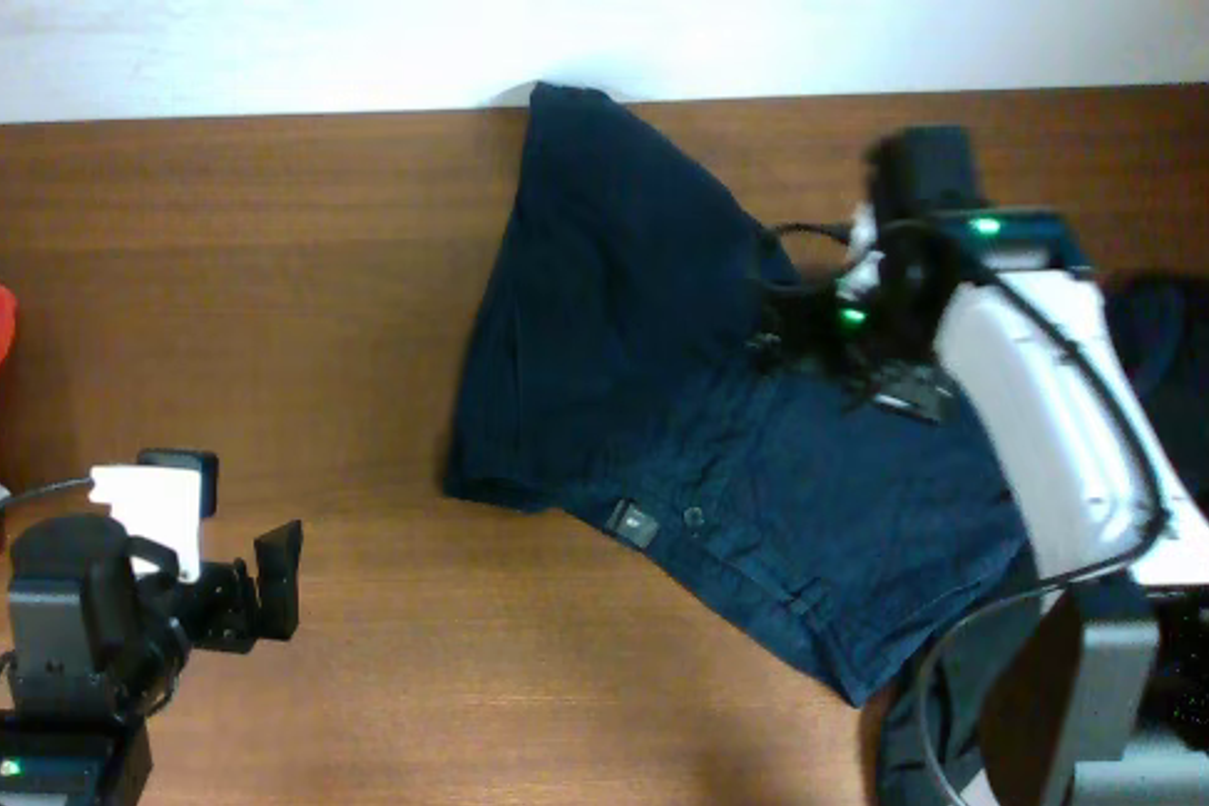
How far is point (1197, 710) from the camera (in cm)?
48.2
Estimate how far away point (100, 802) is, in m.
0.541
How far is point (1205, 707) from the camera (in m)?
0.482
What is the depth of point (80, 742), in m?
0.548
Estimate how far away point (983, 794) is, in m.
0.571
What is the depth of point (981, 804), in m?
0.576
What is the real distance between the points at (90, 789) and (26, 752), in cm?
4.0
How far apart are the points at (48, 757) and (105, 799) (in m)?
0.034
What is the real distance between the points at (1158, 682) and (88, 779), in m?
0.485
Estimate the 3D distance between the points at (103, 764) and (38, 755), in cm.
3.1
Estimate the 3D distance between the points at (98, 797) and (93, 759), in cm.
1.7
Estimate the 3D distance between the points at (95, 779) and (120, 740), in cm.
3.6
